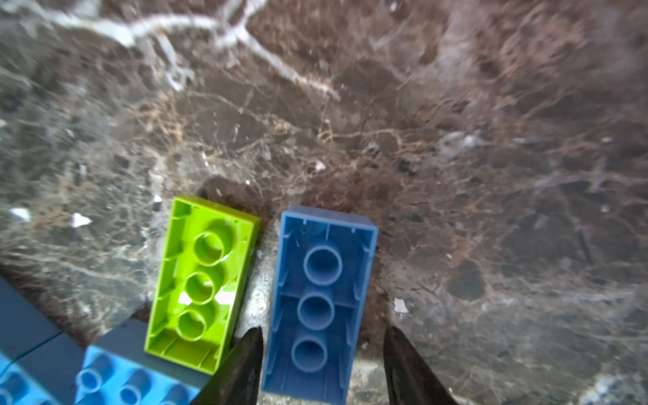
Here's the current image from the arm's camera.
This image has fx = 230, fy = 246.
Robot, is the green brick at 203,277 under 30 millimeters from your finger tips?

no

